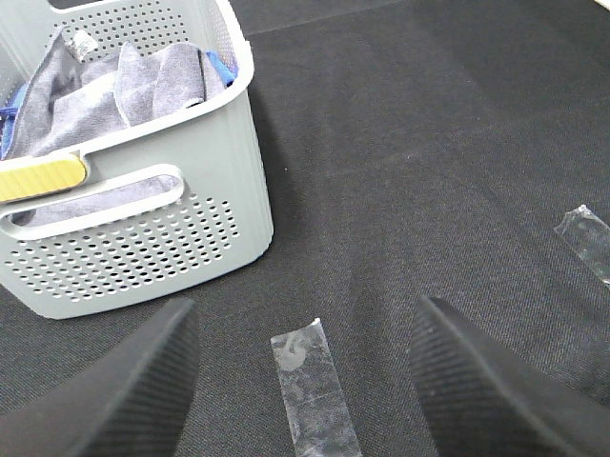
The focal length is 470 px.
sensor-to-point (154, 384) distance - 90 mm
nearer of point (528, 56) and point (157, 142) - Point (157, 142)
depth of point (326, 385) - 364 mm
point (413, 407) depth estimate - 347 mm
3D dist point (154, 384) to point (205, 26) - 562 mm
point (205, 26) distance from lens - 581 mm
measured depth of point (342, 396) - 358 mm
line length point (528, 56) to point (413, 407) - 477 mm
